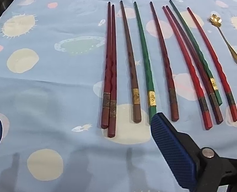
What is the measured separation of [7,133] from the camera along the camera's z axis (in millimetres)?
167

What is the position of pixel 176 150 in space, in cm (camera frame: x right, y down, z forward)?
(3.2, 3.0, 9.3)

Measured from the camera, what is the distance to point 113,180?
0.519 ft

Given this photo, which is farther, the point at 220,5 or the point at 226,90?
the point at 220,5

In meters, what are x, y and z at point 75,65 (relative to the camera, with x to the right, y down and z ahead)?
(-0.055, -0.039, 0.226)

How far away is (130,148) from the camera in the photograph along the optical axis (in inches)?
6.99

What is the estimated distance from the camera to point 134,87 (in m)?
0.213

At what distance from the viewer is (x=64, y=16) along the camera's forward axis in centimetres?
28.1

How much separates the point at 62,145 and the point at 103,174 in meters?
0.049

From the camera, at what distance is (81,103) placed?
0.652 ft

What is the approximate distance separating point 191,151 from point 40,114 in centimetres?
15.8

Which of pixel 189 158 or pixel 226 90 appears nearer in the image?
pixel 189 158

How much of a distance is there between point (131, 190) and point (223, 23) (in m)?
0.344

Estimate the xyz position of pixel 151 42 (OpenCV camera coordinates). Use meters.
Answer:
(0.050, -0.077, 0.261)

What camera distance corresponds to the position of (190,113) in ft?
0.666

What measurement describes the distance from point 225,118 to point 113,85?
0.150 metres

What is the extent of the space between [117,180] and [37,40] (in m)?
0.220

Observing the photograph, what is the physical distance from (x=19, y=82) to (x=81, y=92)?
0.080 meters

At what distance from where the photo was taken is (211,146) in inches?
7.18

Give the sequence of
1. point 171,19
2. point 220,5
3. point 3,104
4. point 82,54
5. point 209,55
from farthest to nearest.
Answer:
point 220,5, point 171,19, point 209,55, point 82,54, point 3,104

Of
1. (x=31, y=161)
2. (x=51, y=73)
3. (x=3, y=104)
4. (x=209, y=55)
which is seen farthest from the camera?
(x=209, y=55)

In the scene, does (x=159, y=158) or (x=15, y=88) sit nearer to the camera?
(x=159, y=158)

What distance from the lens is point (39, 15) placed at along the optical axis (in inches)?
11.01
